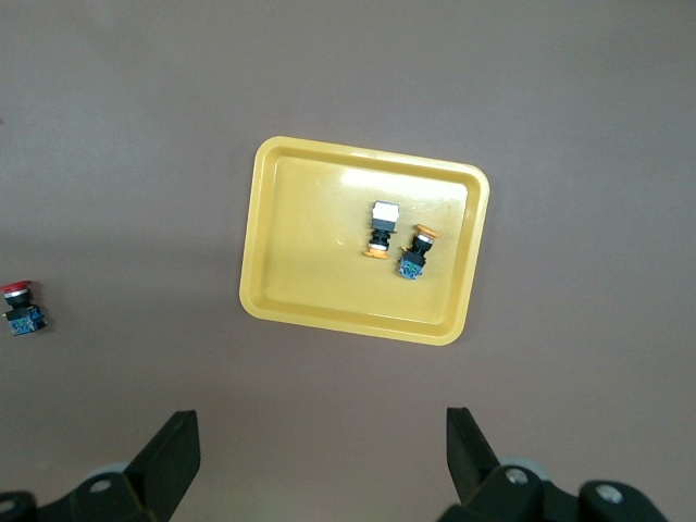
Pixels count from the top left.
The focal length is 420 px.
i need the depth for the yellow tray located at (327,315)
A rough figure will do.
Roughly 63 cm
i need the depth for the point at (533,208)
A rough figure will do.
Roughly 61 cm
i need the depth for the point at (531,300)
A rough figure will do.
Roughly 63 cm
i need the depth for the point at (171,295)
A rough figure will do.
Roughly 65 cm
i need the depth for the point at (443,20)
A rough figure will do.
Roughly 58 cm
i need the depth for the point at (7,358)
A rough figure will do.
Roughly 68 cm
